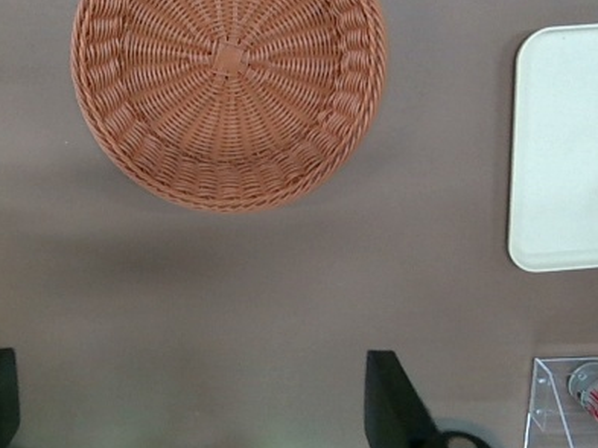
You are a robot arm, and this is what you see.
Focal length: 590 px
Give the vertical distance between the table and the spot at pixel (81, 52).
Roughly 5.6 centimeters

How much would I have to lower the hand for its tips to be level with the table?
Roughly 46.7 centimeters

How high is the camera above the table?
Roughly 61.2 centimeters

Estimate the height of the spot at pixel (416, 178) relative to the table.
Roughly 0.0 centimeters

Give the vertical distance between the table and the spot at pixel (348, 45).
Roughly 2.7 centimeters

